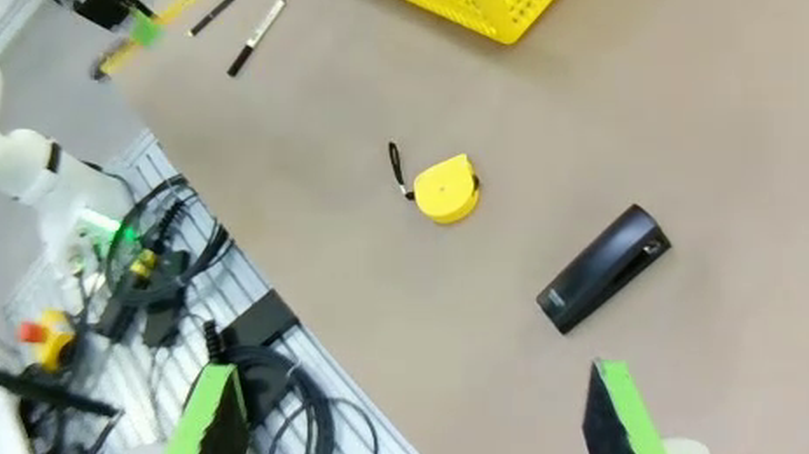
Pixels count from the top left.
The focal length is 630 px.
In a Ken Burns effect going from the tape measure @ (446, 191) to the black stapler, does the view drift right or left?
Right.

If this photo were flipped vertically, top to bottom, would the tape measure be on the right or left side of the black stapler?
Left.

